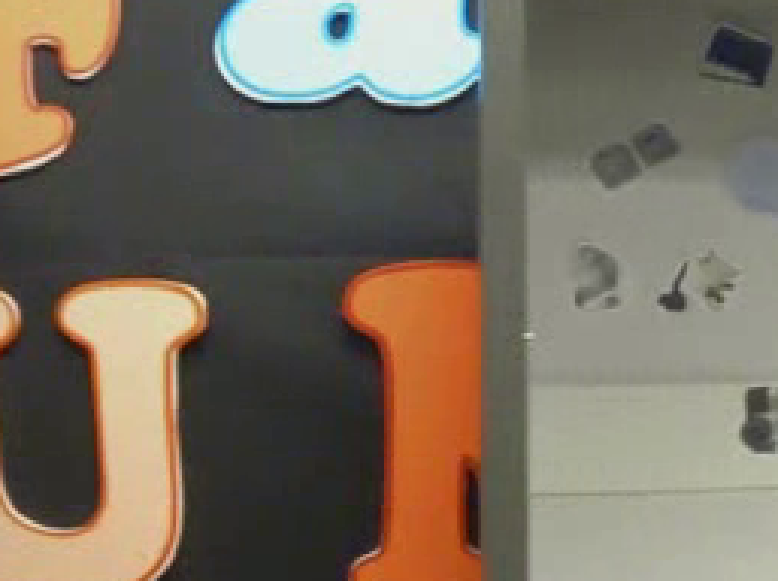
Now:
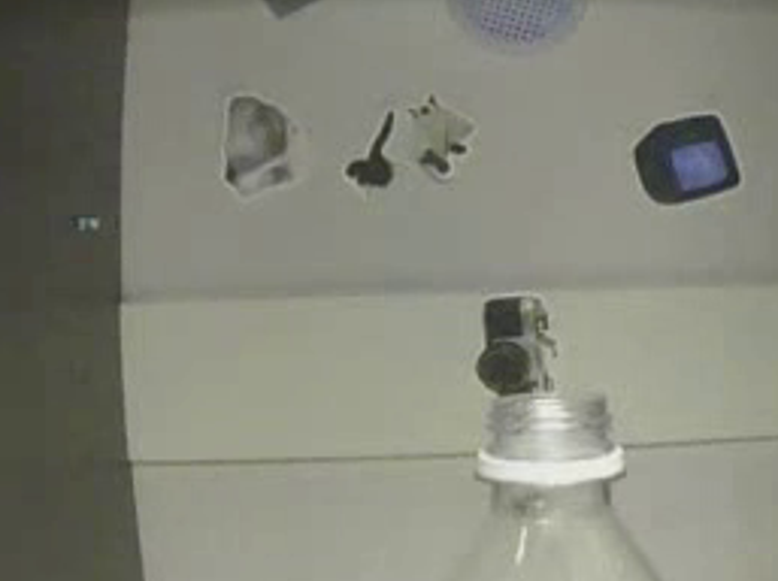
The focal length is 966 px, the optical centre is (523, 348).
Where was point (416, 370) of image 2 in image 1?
[701, 435]
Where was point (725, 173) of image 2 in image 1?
out of view
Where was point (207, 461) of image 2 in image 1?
[562, 494]
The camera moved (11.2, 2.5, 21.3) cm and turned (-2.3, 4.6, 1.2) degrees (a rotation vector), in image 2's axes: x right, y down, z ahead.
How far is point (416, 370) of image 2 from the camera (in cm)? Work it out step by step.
Match in image 1: (701, 435)
Lens distortion: too large to triangulate
Estimated depth ≈ 40.2 cm
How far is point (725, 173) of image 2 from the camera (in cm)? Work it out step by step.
Match in image 1: out of view, so can't triangulate
Estimated depth ≈ 42.5 cm
